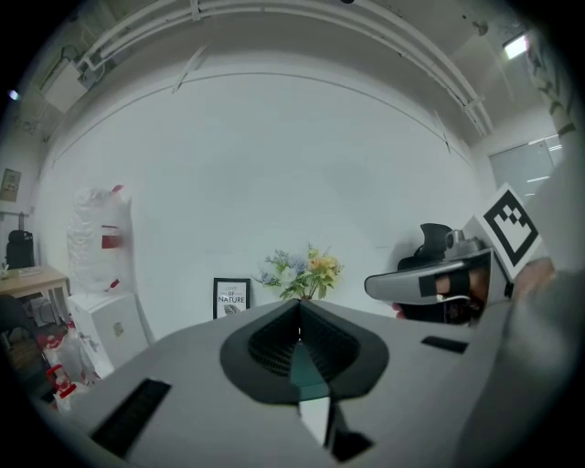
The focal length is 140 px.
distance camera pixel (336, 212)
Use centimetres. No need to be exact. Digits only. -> 61
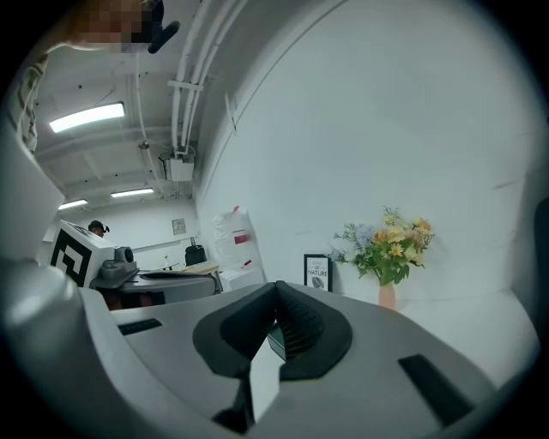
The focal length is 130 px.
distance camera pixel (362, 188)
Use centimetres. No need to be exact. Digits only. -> 39
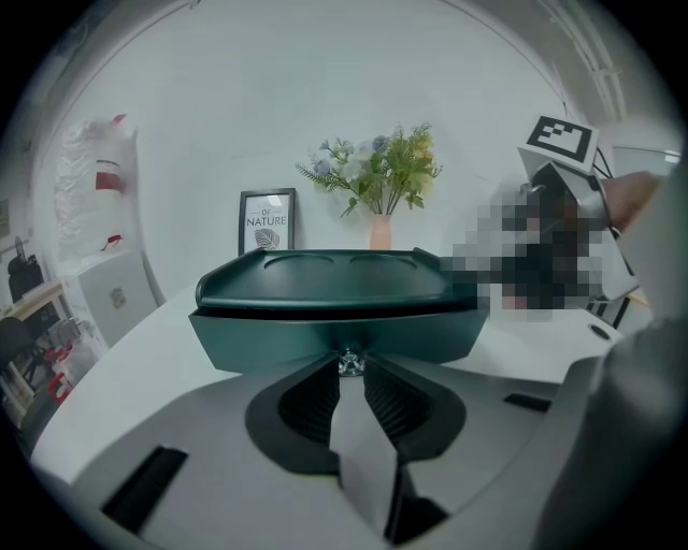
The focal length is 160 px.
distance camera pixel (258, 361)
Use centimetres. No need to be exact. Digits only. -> 12
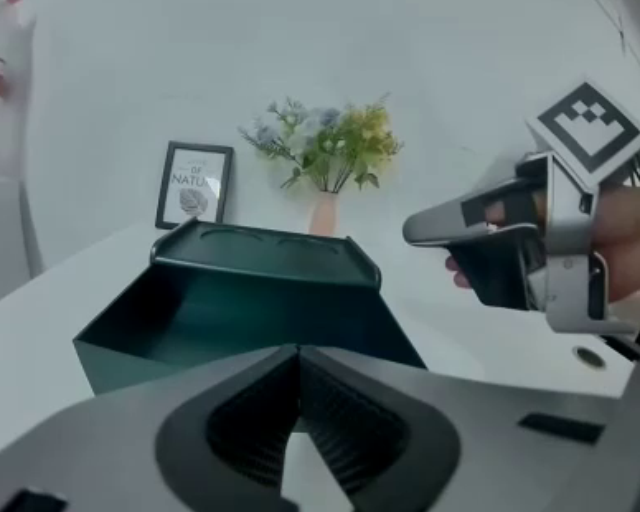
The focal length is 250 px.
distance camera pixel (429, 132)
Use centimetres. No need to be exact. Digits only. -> 59
